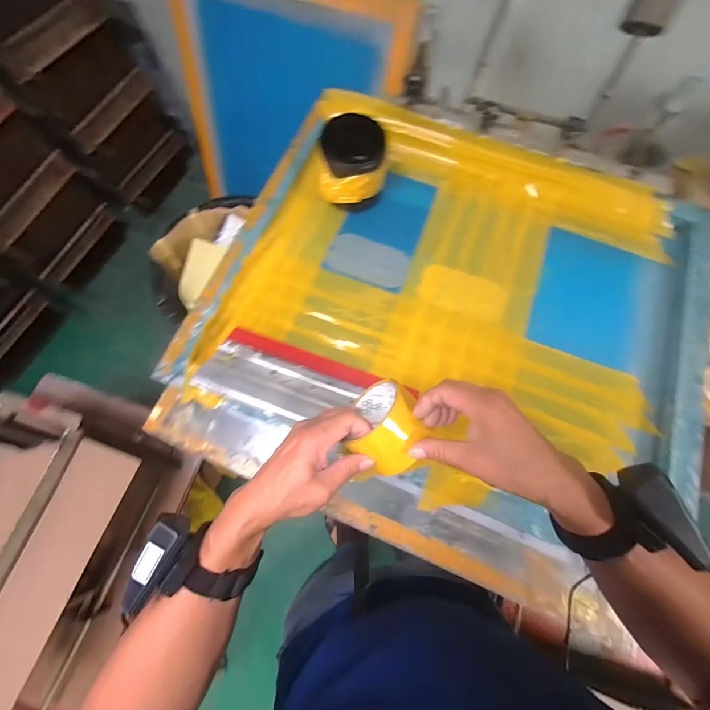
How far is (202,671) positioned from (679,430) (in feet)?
2.305

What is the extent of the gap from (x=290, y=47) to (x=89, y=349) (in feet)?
5.408

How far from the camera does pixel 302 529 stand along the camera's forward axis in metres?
1.233

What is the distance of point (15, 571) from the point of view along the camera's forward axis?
0.571 metres

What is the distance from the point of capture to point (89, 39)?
4.103 ft

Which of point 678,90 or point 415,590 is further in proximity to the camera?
point 678,90

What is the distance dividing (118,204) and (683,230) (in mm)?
2079

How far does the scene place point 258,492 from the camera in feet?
0.938

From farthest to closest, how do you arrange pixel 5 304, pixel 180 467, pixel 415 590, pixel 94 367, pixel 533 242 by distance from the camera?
pixel 94 367 → pixel 5 304 → pixel 180 467 → pixel 533 242 → pixel 415 590

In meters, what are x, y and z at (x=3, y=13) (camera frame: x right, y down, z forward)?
(-1.078, -1.046, 0.993)

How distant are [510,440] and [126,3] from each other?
207.7 cm

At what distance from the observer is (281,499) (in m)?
0.283

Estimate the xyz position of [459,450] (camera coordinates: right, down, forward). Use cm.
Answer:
(9.3, 8.5, 28.8)

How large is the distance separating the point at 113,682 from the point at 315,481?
211 millimetres

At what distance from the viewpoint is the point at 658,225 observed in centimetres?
64.1

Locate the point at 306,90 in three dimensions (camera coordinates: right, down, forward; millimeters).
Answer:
(-178, -980, 1198)

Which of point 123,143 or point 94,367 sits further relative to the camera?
point 94,367

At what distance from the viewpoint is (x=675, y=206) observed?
2.092 feet

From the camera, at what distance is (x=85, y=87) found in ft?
4.225

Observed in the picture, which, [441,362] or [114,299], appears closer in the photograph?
[441,362]

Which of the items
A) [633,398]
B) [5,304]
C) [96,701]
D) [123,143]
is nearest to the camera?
[96,701]

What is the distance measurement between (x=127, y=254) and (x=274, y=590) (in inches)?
68.95

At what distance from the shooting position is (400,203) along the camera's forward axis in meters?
0.663
